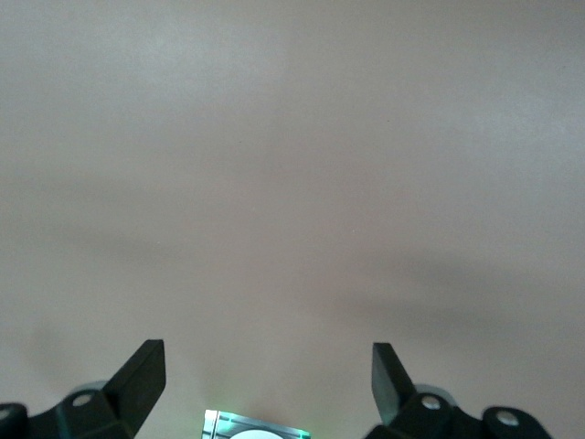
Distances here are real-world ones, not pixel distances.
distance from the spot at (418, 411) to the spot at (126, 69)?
58.3 centimetres

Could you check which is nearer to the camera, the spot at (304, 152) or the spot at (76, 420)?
the spot at (76, 420)

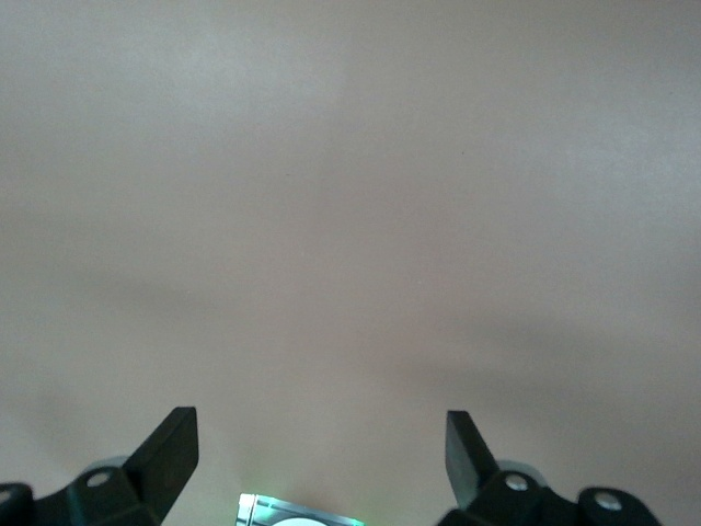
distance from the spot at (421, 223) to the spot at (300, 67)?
24.2 centimetres

